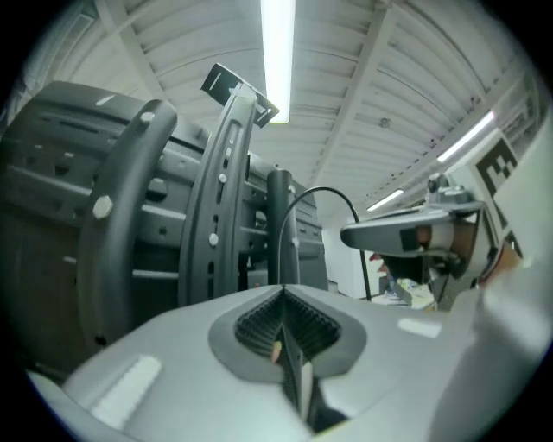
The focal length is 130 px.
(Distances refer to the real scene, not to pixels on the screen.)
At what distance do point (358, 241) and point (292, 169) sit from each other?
2435mm

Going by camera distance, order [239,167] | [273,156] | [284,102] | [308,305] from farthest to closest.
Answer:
[273,156] > [284,102] > [239,167] > [308,305]

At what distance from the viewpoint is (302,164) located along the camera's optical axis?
2201 mm

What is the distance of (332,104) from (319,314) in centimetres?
182.2

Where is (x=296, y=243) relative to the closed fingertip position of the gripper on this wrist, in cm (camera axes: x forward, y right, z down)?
(8.8, 1.9, -1.9)

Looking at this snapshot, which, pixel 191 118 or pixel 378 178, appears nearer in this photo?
pixel 191 118

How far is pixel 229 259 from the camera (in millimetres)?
164

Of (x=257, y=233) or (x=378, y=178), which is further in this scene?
(x=378, y=178)

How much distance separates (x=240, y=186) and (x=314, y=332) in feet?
0.68

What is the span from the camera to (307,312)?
0.07 m

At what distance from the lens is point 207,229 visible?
0.500 feet

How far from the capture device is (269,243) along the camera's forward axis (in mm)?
200

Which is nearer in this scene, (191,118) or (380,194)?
(191,118)

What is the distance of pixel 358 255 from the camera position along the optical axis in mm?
3341

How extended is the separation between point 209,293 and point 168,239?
7.8cm

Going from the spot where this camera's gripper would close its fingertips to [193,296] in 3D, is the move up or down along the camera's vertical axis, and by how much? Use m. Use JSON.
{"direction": "down", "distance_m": 0.032}

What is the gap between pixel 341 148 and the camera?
68.93 inches

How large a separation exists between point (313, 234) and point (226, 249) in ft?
0.84

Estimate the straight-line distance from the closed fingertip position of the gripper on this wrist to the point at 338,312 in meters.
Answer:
0.06

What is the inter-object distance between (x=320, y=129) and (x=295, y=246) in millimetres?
1868

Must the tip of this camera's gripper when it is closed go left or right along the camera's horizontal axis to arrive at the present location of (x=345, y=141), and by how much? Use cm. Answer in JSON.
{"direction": "right", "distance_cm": 95.9}

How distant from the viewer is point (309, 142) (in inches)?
67.54

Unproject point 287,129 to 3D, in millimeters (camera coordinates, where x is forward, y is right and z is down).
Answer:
(1491, 107, -1195)

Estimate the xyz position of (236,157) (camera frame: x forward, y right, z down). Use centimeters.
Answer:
(20.9, -7.4, -11.0)

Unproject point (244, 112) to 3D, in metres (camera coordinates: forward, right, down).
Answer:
(0.240, -0.079, -0.245)

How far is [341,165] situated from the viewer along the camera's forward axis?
2.15 meters

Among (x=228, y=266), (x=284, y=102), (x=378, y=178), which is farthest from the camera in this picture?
(x=378, y=178)
